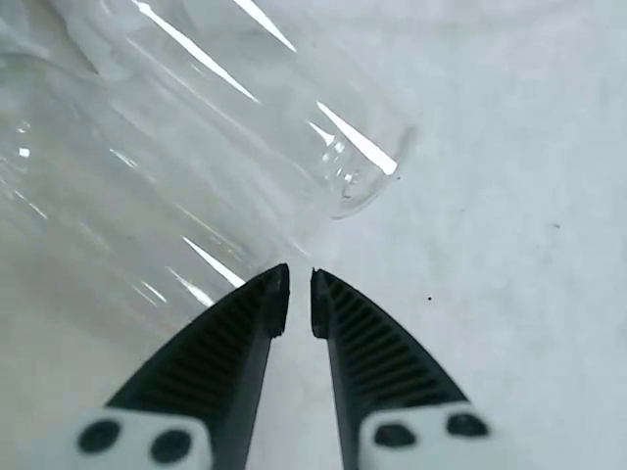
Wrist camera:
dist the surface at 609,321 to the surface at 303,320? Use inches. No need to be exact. 5 inches
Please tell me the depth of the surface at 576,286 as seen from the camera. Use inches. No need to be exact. 7 inches
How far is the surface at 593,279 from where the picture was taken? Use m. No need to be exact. 0.17 meters
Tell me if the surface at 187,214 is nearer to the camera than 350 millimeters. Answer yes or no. yes
